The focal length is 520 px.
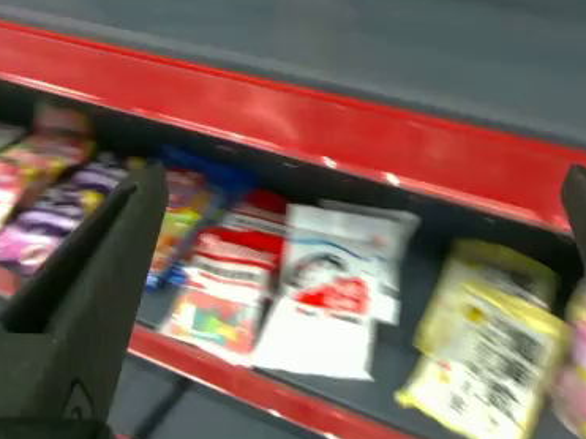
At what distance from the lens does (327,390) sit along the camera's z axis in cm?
60.6

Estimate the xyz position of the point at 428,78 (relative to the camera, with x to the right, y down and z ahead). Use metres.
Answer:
(0.078, -0.080, 0.287)

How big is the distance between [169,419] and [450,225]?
2.160 feet

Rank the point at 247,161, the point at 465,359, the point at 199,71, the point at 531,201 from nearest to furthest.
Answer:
the point at 531,201
the point at 199,71
the point at 465,359
the point at 247,161

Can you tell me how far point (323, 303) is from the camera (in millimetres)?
641

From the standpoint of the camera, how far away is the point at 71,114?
3.123 feet

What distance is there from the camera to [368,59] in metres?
0.307

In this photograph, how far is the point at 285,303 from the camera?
0.653 m

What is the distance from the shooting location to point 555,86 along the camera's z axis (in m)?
0.279

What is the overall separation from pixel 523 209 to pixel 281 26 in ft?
0.646

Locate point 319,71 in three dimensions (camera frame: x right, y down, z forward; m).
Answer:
(0.016, -0.084, 0.295)

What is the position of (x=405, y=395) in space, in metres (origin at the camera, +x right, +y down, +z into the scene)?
(0.128, 0.199, 0.588)

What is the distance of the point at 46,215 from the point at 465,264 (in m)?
0.622

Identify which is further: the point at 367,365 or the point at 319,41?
the point at 367,365

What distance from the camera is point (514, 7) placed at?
1.167ft

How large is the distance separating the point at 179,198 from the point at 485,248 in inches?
17.79

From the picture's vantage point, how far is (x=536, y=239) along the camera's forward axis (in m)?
0.689

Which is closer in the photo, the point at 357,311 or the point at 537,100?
the point at 537,100

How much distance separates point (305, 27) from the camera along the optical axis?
0.343 meters

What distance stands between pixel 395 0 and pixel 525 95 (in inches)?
5.64

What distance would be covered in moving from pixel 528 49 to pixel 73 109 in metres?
0.832

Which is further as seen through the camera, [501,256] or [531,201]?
[501,256]

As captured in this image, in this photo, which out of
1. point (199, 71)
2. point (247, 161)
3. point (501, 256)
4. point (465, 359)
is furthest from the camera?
point (247, 161)
